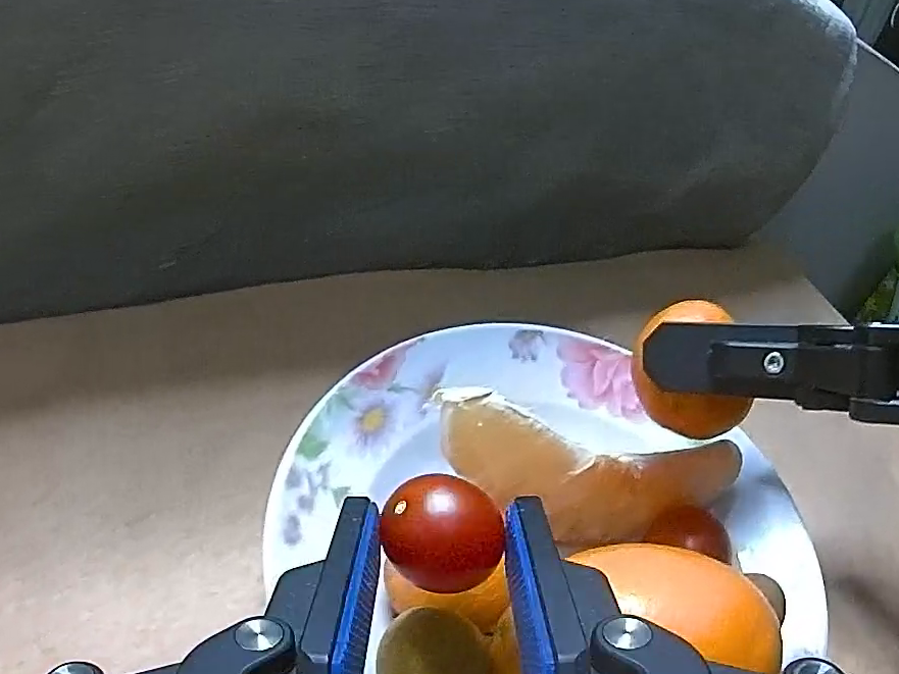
If the cherry tomato near <441, 525>'s image x-coordinate (increasing rightward) were mistakenly reported using the pale peeled segment's, would the value be too large or too small?

too large

If someone pokes the right side of the cherry tomato near <441, 525> from the camera's perspective, does it slide closer or farther with respect to the pale peeled segment?

farther

Suppose someone insists the pale peeled segment is not farther from the camera than the cherry tomato near <441, 525>. Are they wrong or right?

wrong

If the pale peeled segment gets picked up only if it is not farther from the camera than the cherry tomato near <441, 525>, does the pale peeled segment get picked up?

no

